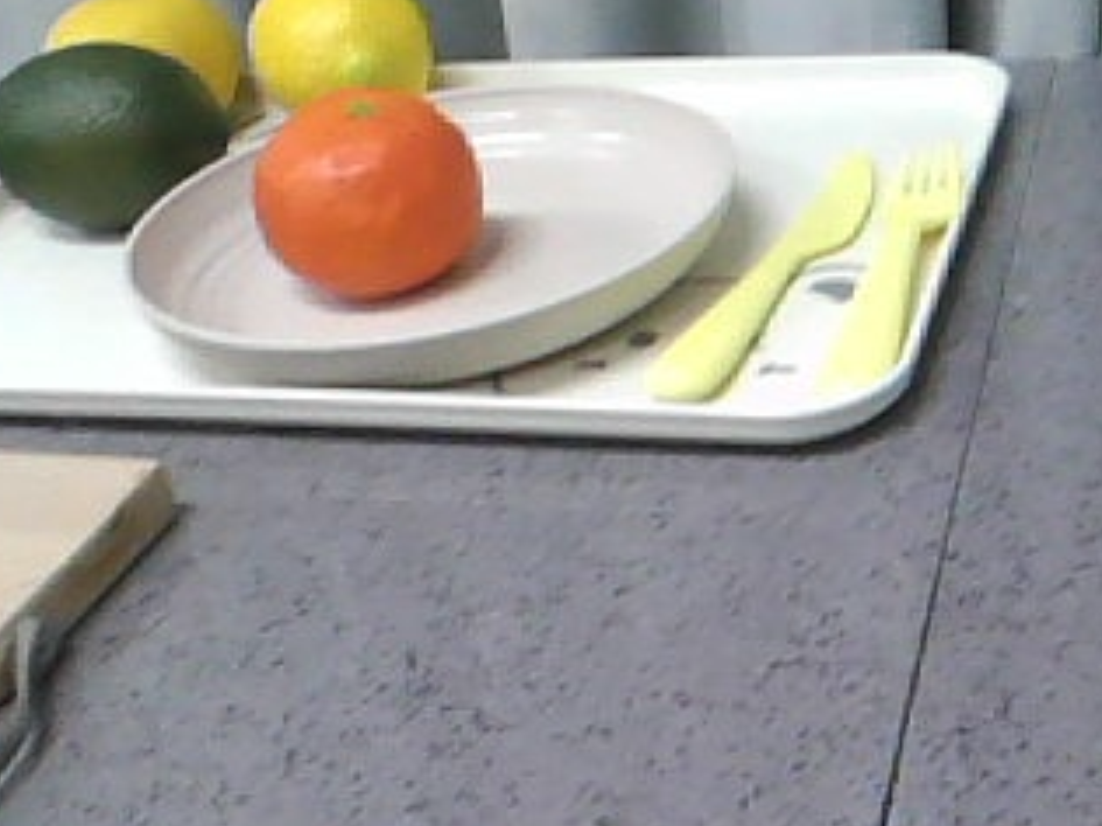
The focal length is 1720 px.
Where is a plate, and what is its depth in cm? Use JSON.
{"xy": [603, 180], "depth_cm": 61.6}
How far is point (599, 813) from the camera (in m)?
0.356
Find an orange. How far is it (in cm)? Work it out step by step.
Location: (369, 180)
Opposite edges: (292, 117), (445, 270)
Size in pixels = sqrt((445 - 292)**2 + (270 - 117)**2) = 216 px
Actual size ~ 6.6 cm
Depth = focal length * actual size / size in pixels = 1720 * 6.6 / 216 = 52.6 cm
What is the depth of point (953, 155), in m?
0.593
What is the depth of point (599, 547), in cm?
44.0
